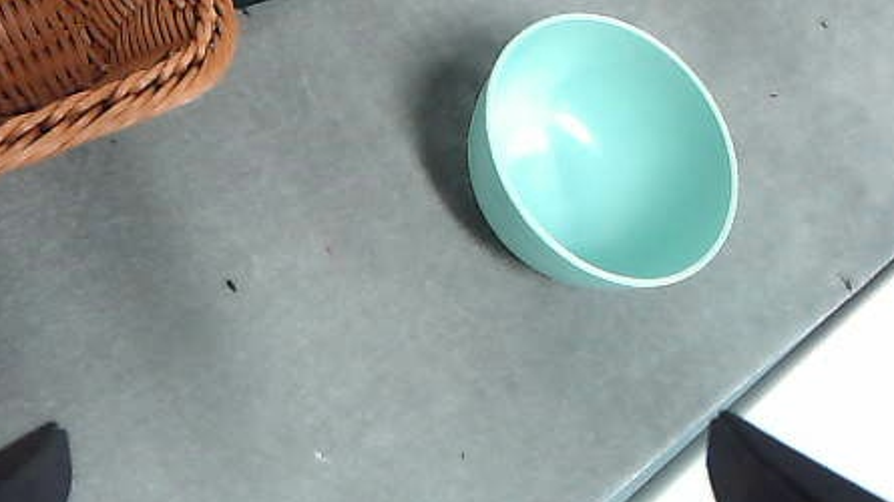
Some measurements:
(1) How far are the gripper fingertips from the basket located at (111, 27)?
(1) 10.5 inches
(2) 20.0 inches
(3) 5.5 inches
Solution: (1)
(2) What distance is the teal bowl located at (599, 147) from the robot's fingertips?
(1) 8.0 inches
(2) 4.9 inches
(3) 12.9 inches
Solution: (3)
